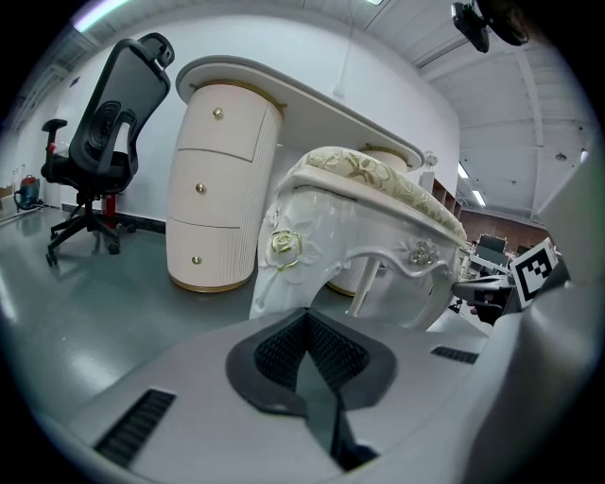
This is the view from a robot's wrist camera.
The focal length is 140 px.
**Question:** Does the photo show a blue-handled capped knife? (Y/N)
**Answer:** N.

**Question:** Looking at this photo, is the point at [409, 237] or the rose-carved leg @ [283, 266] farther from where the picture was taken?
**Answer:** point at [409, 237]

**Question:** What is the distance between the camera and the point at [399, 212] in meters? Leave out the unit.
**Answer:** 0.117

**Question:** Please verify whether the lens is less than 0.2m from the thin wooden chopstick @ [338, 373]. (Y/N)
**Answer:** Not in the image.

